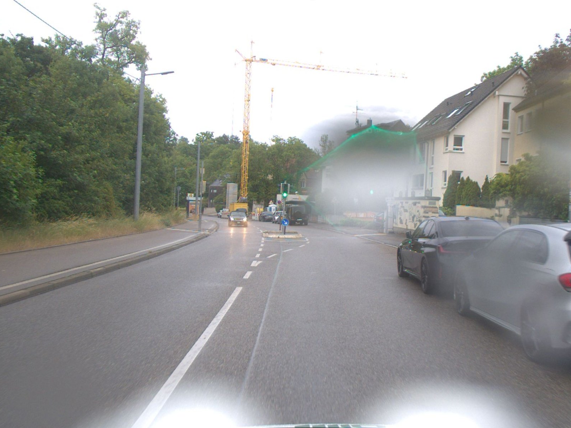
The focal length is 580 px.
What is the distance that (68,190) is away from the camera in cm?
2463

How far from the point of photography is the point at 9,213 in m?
18.0

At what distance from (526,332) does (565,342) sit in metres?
0.87

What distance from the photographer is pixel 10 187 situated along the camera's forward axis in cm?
1809

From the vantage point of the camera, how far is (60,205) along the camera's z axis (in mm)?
23425

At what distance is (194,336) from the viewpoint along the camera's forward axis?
7.08m

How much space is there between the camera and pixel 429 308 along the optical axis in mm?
9201

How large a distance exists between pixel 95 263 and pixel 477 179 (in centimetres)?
3823

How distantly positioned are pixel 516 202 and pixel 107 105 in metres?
28.0

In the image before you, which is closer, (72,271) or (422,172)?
(72,271)

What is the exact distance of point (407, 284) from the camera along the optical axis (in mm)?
12157

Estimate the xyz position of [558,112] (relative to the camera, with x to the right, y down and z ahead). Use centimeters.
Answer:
(1494, -532, 3094)

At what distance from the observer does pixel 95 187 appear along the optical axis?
28982mm

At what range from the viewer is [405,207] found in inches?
1417

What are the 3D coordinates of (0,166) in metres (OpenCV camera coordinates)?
(-8.39, -1.34, 17.36)

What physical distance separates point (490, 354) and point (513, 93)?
149 feet

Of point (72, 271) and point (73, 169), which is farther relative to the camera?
point (73, 169)

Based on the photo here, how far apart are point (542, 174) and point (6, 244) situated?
50.2 feet

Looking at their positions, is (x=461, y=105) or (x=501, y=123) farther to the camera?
(x=461, y=105)

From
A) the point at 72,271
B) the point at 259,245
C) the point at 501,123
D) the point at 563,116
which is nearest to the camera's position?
the point at 72,271

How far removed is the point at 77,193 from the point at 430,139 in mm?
34472

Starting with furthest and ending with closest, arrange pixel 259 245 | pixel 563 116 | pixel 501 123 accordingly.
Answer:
pixel 501 123 > pixel 563 116 > pixel 259 245

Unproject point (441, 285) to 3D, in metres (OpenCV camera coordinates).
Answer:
(2.88, 1.26, 10.56)
